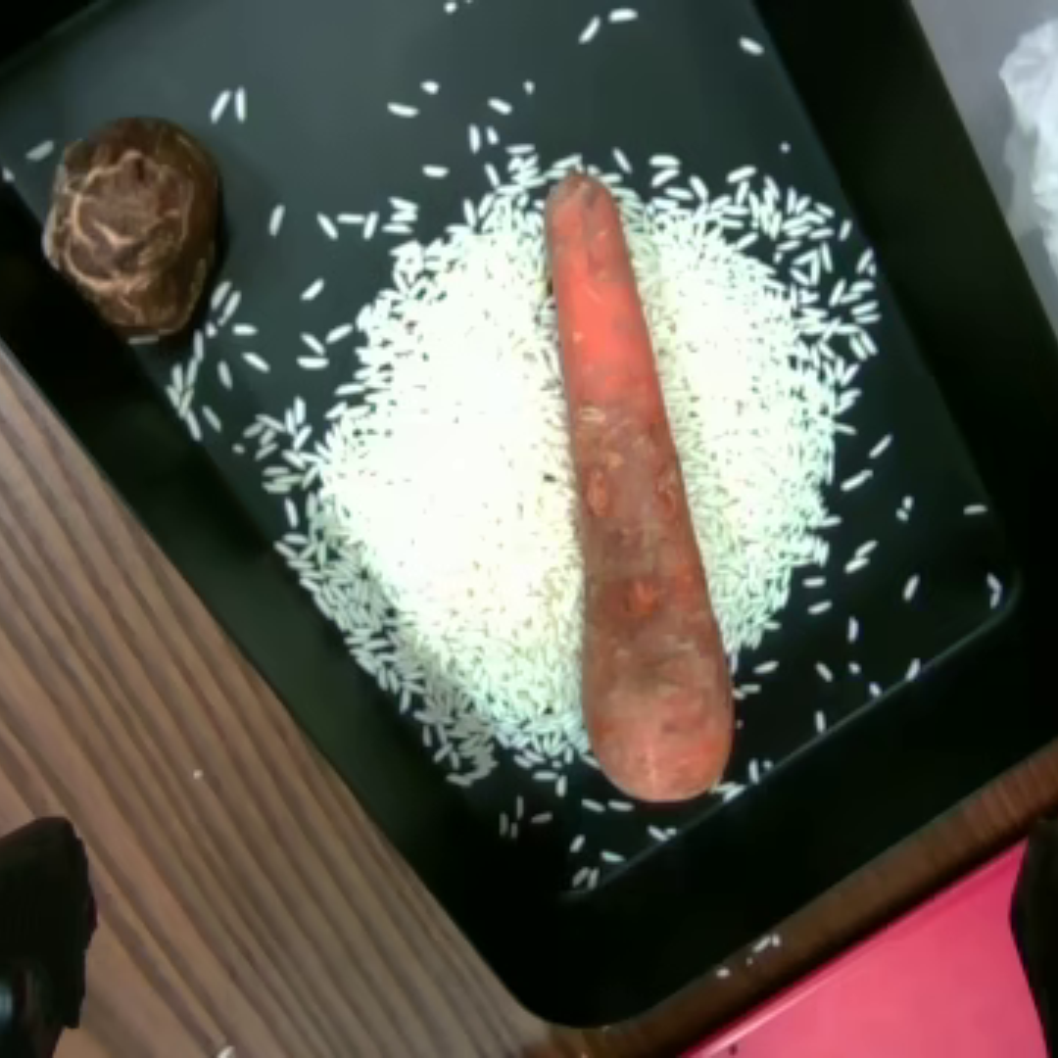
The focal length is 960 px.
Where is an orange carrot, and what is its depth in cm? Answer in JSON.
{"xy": [659, 703], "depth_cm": 21.8}
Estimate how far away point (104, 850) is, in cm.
24.5
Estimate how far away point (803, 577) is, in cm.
25.7
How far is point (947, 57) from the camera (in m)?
0.20
